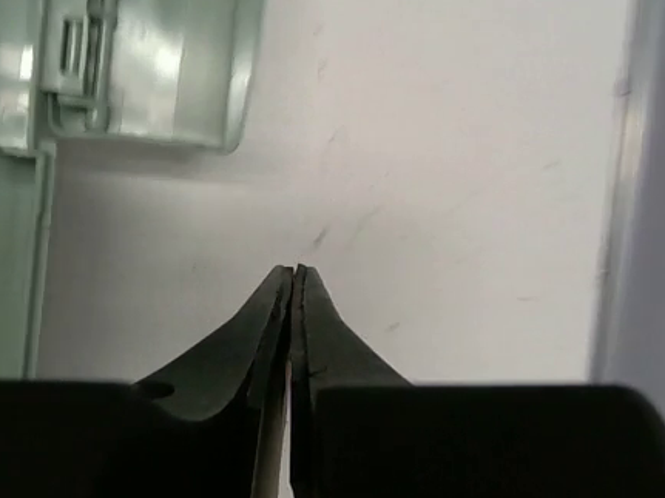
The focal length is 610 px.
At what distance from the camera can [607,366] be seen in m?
0.35

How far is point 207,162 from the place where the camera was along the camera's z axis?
0.27 meters

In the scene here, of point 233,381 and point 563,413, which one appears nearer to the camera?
point 563,413

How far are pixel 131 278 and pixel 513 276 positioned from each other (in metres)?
0.19

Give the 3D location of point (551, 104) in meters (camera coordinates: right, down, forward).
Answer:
(0.113, -0.075, 0.309)

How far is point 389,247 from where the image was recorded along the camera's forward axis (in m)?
0.30

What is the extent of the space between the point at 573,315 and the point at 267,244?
173mm

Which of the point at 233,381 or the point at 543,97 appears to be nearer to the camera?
the point at 233,381

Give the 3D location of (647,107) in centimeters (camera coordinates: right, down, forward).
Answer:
(17.2, -7.8, 32.8)

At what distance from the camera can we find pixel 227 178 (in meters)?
0.27

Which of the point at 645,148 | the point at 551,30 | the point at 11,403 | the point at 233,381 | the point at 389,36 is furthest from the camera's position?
the point at 645,148

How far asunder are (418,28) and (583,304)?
174 mm

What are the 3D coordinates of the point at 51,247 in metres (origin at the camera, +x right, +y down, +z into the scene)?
(-0.120, -0.001, 0.255)

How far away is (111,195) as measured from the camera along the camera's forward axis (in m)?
0.26

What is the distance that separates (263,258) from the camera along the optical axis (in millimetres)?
280

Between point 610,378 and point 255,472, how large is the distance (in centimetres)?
33.3

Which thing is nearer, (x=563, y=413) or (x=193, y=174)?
(x=563, y=413)

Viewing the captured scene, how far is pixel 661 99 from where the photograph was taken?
0.33 metres

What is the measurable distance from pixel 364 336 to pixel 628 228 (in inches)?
6.41

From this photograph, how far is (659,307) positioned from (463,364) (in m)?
0.13

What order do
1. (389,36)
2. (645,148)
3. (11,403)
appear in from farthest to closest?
(645,148)
(389,36)
(11,403)

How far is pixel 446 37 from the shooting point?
0.29 metres

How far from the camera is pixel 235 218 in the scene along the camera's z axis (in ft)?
0.90
